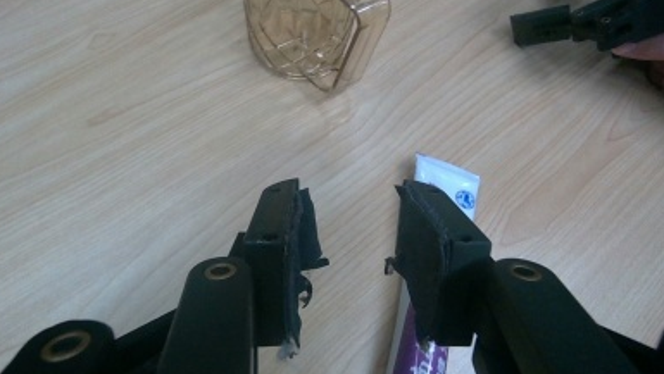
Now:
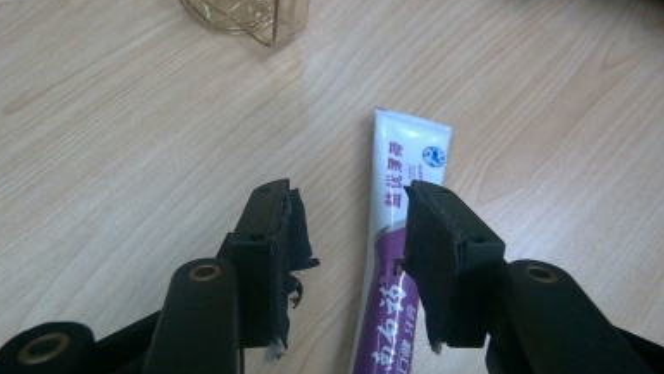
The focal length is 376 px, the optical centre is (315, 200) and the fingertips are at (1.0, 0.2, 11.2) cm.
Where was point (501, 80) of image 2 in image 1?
[521, 141]
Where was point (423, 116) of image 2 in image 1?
[455, 164]
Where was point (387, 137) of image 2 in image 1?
[425, 178]
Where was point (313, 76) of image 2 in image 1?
[360, 122]
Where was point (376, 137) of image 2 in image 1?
[416, 177]
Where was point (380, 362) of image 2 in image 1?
out of view
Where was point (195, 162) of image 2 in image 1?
[252, 184]
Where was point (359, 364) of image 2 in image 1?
out of view
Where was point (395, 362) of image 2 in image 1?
out of view
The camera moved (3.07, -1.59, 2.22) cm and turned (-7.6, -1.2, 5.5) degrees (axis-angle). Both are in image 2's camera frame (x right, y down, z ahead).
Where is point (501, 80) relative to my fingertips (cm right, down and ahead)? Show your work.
Same point in image 1: (521, 141)
Lens distortion: small
With the camera's turn undone = (521, 141) rotated by (7.6, 1.2, -5.5) degrees = (529, 66)
Disparity in x = 529 - 501 = 28 px
Pixels from centre = 529 - 315 = 214 px
Depth = (focal length · move right - pixels from centre · move ahead) / disparity = (376 · 3.07 - 214 · 2.22) / 28 = (1154.32 - 475.08) / 28 = 679.24 / 28 = 24.3 cm
Right of the camera = (x - centre x) · depth / focal length = (501 - 315) · 24.3 / 376 = 12.0 cm
Down from the camera = (y - centre y) · depth / focal length = (80 - 200) · 24.3 / 376 = -7.8 cm
From the fingertips = (right, down, depth) - fingertips = (12.0, -7.8, 24.3) - (1.0, 0.2, 11.2) = (11.0, -8.0, 13.1) cm
Between the fingers? no
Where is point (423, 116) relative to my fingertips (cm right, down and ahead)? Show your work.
Same point in image 1: (455, 164)
Lens distortion: small
With the camera's turn undone = (455, 164) rotated by (7.6, 1.2, -5.5) degrees = (461, 98)
Disparity in x = 461 - 423 = 38 px
Pixels from centre = 461 - 315 = 146 px
Depth = (focal length · move right - pixels from centre · move ahead) / disparity = (376 · 3.07 - 146 · 2.22) / 38 = (1154.32 - 324.12) / 38 = 830.2 / 38 = 21.8 cm
Right of the camera = (x - centre x) · depth / focal length = (423 - 315) · 21.8 / 376 = 6.3 cm
Down from the camera = (y - centre y) · depth / focal length = (116 - 200) · 21.8 / 376 = -4.9 cm
From the fingertips = (right, down, depth) - fingertips = (6.3, -4.9, 21.8) - (1.0, 0.2, 11.2) = (5.3, -5.1, 10.6) cm
Between the fingers? no
